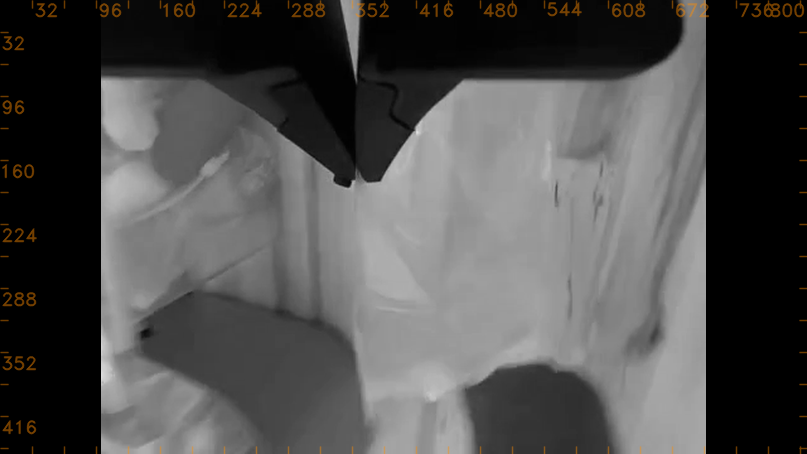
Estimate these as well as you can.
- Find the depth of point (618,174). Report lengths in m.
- about 0.208 m
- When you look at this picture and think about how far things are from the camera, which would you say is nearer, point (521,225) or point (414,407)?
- point (521,225)
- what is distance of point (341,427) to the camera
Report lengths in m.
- about 0.332 m
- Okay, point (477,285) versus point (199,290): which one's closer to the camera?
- point (477,285)
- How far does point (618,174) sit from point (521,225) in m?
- about 0.059 m
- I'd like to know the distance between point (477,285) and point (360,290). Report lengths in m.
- about 0.104 m
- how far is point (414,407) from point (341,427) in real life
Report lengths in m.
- about 0.063 m
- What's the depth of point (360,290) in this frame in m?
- about 0.333 m
